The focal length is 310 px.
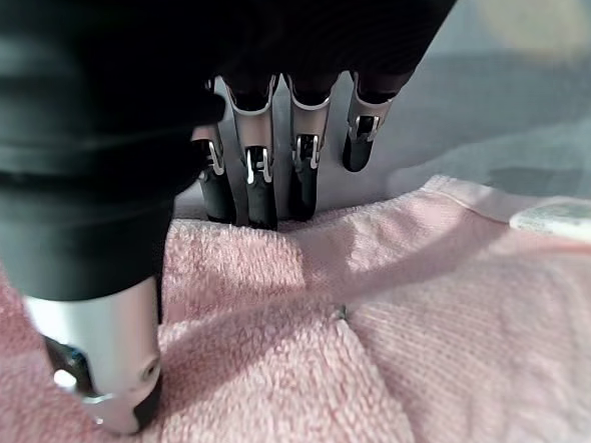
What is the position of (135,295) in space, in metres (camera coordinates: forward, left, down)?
(0.070, 0.036, 0.017)

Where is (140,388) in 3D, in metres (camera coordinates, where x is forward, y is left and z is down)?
(0.088, 0.045, 0.049)

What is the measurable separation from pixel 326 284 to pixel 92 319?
2.84 inches

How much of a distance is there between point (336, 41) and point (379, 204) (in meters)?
0.108

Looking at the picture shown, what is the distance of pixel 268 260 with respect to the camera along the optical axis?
11.2 centimetres

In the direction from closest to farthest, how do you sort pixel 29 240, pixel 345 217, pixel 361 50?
pixel 29 240 → pixel 361 50 → pixel 345 217

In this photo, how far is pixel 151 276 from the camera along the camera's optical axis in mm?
71

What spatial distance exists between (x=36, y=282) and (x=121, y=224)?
0.088 ft

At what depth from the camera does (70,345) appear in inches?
3.02

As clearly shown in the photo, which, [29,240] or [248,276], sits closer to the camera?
[29,240]

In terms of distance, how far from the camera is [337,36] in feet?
0.258

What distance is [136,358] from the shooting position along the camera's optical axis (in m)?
0.081

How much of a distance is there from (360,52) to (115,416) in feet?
0.402

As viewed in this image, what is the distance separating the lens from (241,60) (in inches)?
3.26

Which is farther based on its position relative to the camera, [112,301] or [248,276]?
[248,276]

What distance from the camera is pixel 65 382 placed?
0.083 m

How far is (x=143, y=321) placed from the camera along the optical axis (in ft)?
0.248

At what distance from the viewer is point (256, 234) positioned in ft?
0.394

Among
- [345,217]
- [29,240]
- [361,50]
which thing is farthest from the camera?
[345,217]

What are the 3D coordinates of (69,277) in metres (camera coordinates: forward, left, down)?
(0.061, 0.046, 0.011)

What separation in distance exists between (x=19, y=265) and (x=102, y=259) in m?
0.022

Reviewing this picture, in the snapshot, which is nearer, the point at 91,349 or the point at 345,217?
the point at 91,349
